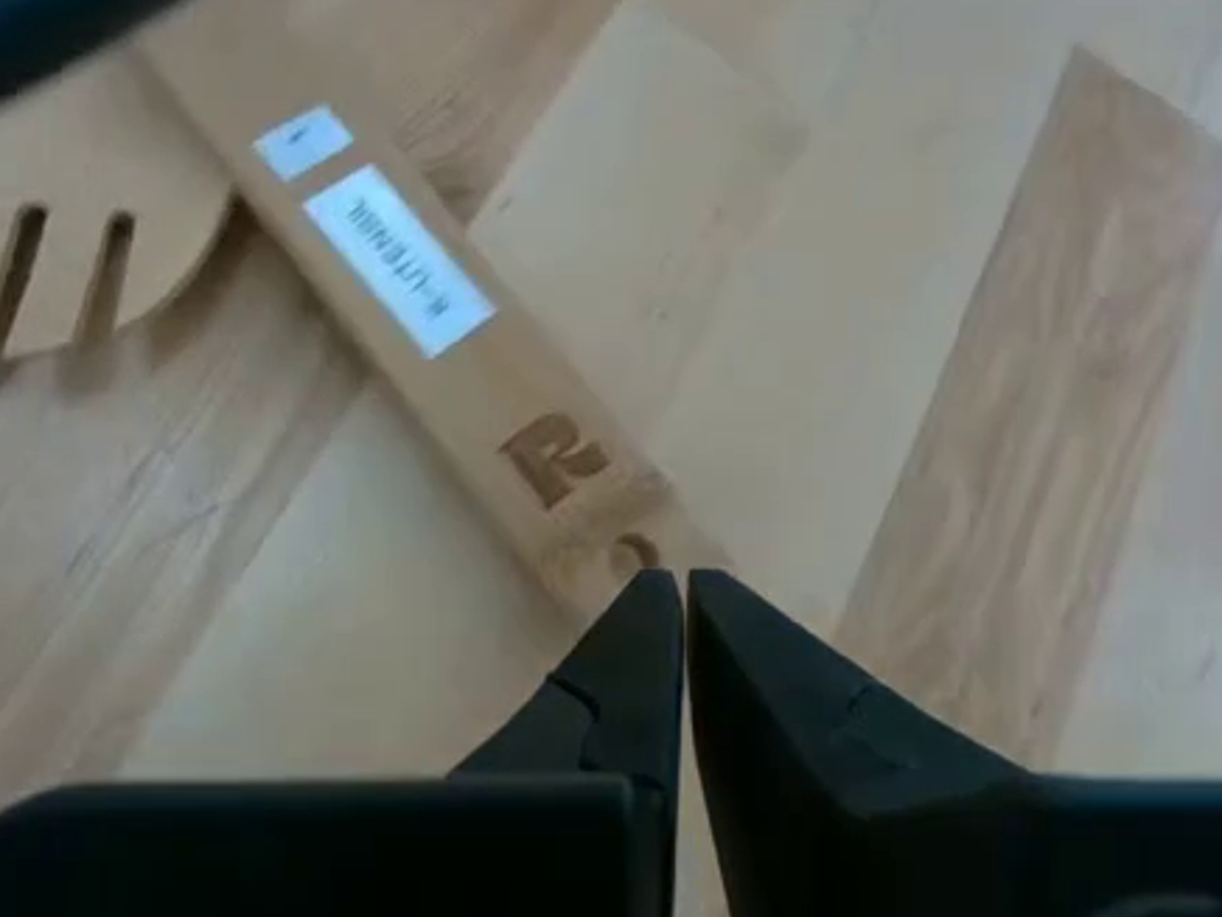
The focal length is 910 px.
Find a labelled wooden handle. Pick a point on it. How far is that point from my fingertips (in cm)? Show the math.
Where the fingertips would meet: at (690, 611), depth ≈ 11.0 cm
Labelled wooden handle: at (578, 497), depth ≈ 12.8 cm
Forward = object depth − fingertip depth = 12.8 − 11.0 = 1.8 cm
Right of the fingertips ≈ -1.4 cm
Down from the fingertips ≈ -1.3 cm
Total distance = √(forward² + right² + down²) = √(1.8² + (-1.4)² + (-1.3)²) = 2.6 cm
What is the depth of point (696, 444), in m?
0.153
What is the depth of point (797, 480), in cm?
15.6
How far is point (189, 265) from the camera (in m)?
0.135
